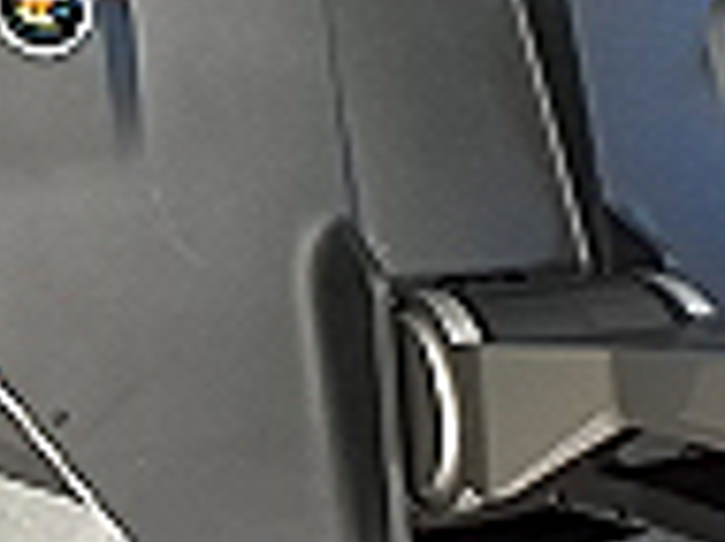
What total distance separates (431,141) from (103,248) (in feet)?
0.80

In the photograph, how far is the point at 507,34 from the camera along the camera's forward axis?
559mm

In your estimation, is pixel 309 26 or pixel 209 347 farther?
pixel 309 26

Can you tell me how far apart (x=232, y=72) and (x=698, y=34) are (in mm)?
378

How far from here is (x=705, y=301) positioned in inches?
16.38

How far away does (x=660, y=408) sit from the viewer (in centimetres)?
25.2

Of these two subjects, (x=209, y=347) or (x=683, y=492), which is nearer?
(x=683, y=492)

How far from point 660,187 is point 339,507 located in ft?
1.11

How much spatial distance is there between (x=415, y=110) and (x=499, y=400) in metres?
0.26

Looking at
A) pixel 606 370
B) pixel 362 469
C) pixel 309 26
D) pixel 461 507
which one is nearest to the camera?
pixel 606 370

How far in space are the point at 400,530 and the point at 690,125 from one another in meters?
0.39

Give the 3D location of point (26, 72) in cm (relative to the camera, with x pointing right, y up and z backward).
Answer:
(-19.1, 11.3, -39.4)

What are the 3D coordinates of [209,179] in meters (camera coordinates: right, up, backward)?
(-0.092, 0.055, -0.417)

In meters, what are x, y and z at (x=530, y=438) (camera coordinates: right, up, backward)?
(0.076, -0.076, -0.311)

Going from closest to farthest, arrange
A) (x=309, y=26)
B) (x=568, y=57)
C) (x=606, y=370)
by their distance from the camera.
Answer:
(x=606, y=370)
(x=309, y=26)
(x=568, y=57)

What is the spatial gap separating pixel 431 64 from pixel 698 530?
1.232ft

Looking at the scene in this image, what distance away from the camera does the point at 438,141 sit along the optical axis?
510mm

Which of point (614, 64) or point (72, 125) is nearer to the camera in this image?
point (72, 125)

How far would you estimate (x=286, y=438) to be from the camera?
0.39 metres

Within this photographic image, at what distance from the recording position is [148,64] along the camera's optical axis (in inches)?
16.48

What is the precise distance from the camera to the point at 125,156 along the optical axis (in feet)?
1.33

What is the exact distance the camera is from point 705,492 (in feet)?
0.91

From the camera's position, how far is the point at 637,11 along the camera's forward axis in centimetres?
55.0
